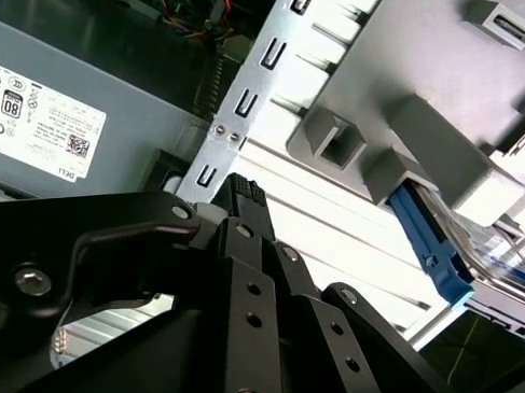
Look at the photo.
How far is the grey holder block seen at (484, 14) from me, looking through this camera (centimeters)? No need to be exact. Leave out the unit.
28

